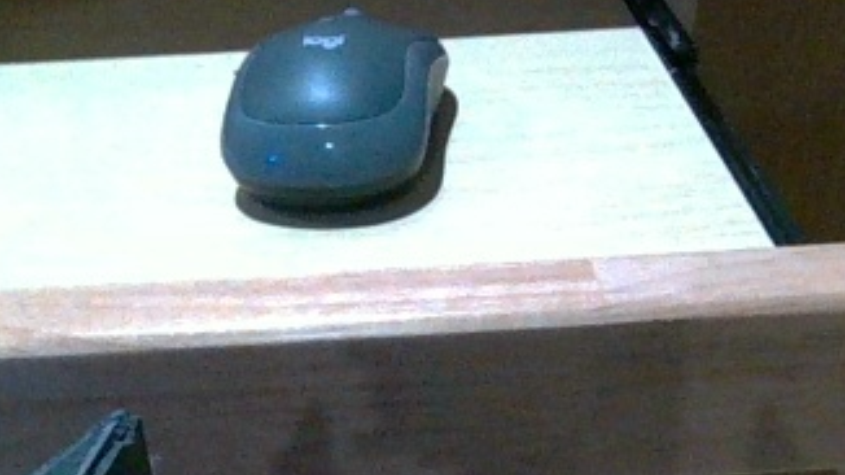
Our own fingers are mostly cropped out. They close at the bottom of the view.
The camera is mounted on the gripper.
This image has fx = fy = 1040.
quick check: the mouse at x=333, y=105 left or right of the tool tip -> I'd say left.
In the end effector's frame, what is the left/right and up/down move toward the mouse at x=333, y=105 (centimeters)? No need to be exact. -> Move 4 cm left and 4 cm down.
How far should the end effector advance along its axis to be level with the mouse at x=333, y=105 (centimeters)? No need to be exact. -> 17 cm or so.
